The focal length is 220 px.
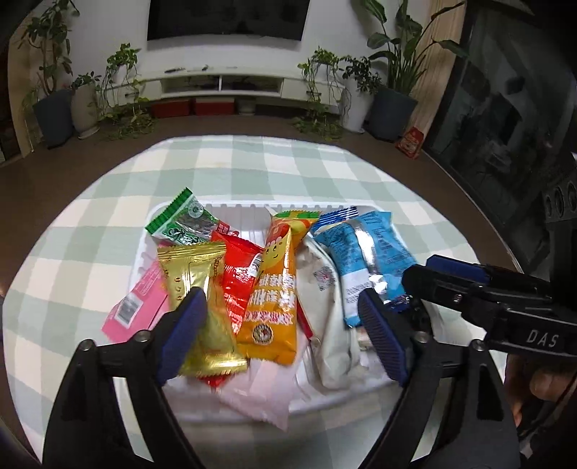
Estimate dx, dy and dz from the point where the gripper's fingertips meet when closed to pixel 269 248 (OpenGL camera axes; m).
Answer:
(-0.008, 0.023, -0.035)

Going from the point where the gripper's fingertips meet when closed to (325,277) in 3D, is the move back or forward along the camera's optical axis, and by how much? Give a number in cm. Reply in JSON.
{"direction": "forward", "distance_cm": 2.9}

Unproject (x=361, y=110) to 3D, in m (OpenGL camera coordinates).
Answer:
(0.776, 1.172, -1.818)

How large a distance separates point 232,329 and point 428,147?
3028 mm

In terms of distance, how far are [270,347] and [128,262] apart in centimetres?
16.9

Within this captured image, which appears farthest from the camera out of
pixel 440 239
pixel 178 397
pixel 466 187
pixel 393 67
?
pixel 466 187

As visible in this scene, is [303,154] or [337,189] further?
[303,154]

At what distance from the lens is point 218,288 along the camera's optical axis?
141 millimetres

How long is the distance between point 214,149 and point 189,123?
1.560 m

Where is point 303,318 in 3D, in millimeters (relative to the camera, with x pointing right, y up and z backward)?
(17, -63, -153)

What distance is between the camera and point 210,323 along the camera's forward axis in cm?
12.4

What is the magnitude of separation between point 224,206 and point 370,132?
7.556ft

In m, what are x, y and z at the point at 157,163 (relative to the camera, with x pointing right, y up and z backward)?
(-0.192, 0.107, -0.297)

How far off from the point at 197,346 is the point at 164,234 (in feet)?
0.398

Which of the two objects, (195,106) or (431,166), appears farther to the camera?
(431,166)

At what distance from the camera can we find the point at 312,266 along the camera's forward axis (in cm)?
16.8

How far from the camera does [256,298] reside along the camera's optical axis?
0.146m

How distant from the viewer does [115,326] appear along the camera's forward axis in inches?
4.29

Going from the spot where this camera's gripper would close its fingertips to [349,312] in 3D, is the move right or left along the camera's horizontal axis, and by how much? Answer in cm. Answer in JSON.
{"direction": "right", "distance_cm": 4.6}

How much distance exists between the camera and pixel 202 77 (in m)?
1.483

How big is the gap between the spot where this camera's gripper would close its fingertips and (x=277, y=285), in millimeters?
14

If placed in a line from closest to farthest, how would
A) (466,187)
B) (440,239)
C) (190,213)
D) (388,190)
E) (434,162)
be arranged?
1. (190,213)
2. (440,239)
3. (388,190)
4. (466,187)
5. (434,162)

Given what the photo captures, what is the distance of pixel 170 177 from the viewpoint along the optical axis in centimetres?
28.1

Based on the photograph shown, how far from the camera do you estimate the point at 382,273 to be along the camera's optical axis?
150mm

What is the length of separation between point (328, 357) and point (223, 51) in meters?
2.175

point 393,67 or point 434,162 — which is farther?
point 434,162

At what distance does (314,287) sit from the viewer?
162 mm
